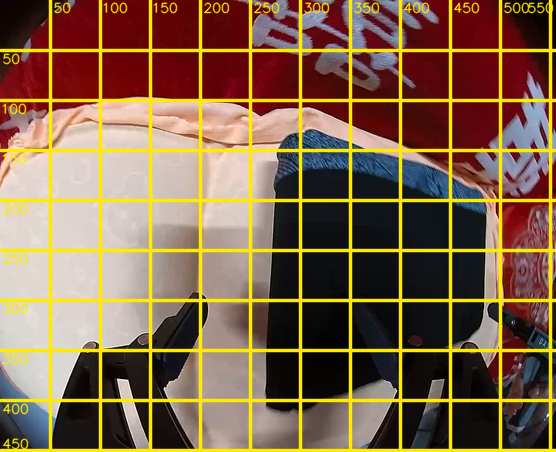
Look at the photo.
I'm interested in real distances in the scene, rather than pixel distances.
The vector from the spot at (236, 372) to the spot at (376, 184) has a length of 217 millimetres.
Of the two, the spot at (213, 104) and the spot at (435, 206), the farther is the spot at (213, 104).
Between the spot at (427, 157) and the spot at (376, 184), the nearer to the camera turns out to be the spot at (376, 184).
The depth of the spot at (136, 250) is 173 millimetres.
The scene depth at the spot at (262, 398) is 181 millimetres.
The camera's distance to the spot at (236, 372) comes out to 185 millimetres.
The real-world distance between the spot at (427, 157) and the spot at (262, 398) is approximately 403 millimetres.
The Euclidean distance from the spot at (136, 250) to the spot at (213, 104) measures 168 millimetres.
